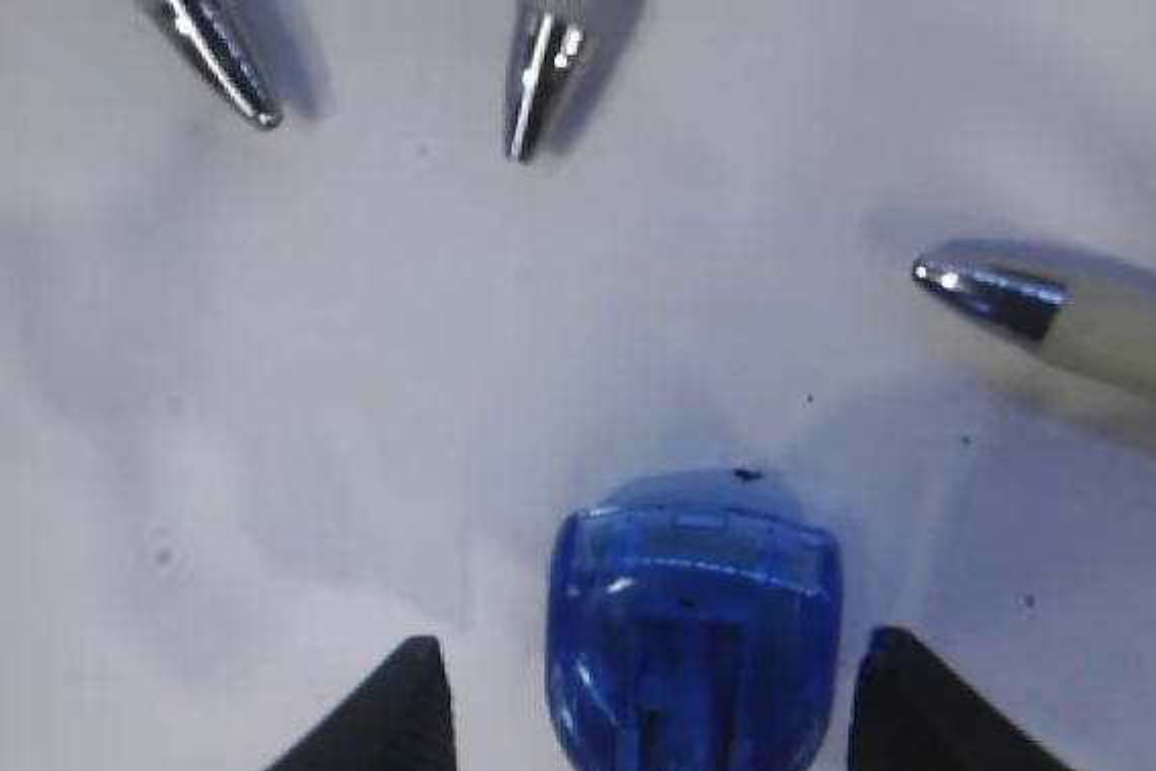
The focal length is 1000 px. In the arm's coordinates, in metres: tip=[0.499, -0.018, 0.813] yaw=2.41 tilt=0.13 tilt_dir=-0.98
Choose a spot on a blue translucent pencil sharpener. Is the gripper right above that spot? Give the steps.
Blue translucent pencil sharpener: pixel (694, 633)
Going straight down, the gripper lands at: (647, 645)
Offset right in the image ~ 0.005 m
Offset up in the image ~ 0.002 m
Image right, in the arm's axes = (cos(yaw), sin(yaw)) = (cos(2.41), sin(2.41)) = (-0.744, 0.668)
Image up, in the arm's axes = (-sin(yaw), cos(yaw)) = (-0.668, -0.744)
Move = offset right * image right + offset up * image up = 0.005 * (-0.744, 0.668) + 0.002 * (-0.668, -0.744) = (-0.005, 0.002) m
Goal = tip + move = (0.499, -0.018) + (-0.005, 0.002) = (0.494, -0.016) m
Distance to move = sqrt((-0.005)**2 + 0.002**2) = 0.005 m
Lined up (within 0.02 m)? 0.005 < 0.02, so yes
